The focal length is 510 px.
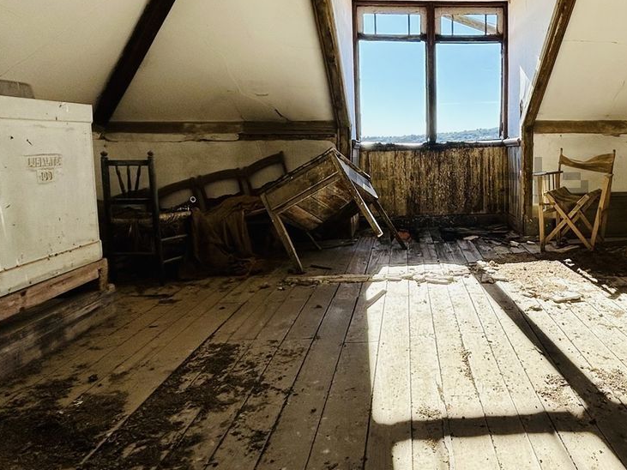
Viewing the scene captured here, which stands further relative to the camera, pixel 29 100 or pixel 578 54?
pixel 578 54

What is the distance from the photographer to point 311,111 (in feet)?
19.2

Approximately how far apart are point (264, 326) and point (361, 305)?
666 millimetres

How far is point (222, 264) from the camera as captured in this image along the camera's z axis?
492cm

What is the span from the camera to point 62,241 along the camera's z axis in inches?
130

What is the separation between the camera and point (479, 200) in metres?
6.45

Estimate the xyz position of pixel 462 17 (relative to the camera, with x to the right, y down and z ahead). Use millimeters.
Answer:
(1982, -2900, 6308)

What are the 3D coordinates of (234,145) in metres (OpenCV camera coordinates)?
(-0.80, -1.05, 6.15)

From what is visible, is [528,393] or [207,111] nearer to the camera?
[528,393]

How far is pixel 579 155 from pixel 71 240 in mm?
4846

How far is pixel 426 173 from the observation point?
649 cm

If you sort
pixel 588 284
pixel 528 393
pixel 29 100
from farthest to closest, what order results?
pixel 588 284 → pixel 29 100 → pixel 528 393

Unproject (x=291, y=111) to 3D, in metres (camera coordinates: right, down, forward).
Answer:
(-0.18, -1.41, 5.88)

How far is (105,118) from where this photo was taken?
6.00 metres

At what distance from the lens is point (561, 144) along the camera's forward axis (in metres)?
5.29

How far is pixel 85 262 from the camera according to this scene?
141 inches

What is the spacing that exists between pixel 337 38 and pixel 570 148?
2.86 m

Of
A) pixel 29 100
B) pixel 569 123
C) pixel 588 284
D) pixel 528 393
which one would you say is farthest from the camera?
pixel 569 123

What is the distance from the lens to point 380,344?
2.92 m

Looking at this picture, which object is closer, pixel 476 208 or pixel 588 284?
pixel 588 284

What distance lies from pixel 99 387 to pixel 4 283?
2.21ft

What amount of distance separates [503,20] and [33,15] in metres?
5.03

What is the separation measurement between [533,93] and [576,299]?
8.57 feet
